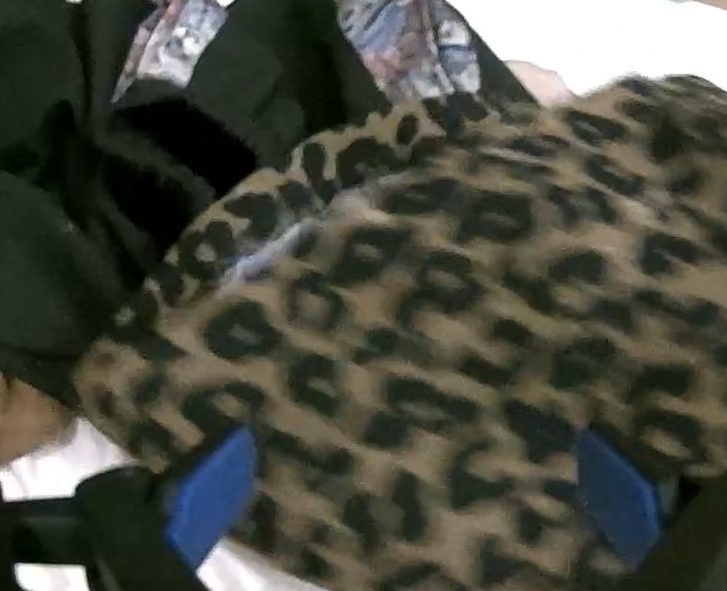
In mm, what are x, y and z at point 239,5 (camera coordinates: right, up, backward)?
(-78, 176, -397)

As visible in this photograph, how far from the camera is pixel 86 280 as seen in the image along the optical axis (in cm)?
27.9

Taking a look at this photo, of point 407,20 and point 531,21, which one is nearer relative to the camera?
point 407,20

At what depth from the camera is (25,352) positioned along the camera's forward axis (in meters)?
0.277

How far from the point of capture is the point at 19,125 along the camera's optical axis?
29.9 cm

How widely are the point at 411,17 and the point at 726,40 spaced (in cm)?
25.9

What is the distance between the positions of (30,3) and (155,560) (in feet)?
1.153

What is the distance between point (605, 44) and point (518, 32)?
0.058 metres

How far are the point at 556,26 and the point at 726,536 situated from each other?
0.402 meters

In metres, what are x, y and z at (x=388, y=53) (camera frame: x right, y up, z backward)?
(0.011, 0.116, -0.323)

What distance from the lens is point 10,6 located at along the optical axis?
31.8cm

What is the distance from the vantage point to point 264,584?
277 millimetres

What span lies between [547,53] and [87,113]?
10.70 inches

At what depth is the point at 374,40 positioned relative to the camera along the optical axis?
0.327m

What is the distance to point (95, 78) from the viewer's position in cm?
30.8

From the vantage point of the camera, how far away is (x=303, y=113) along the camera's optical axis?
331mm

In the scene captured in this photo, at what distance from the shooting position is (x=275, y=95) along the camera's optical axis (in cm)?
33.0

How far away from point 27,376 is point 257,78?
0.175m

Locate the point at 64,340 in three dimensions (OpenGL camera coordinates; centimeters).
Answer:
(-12.8, -2.0, -27.9)
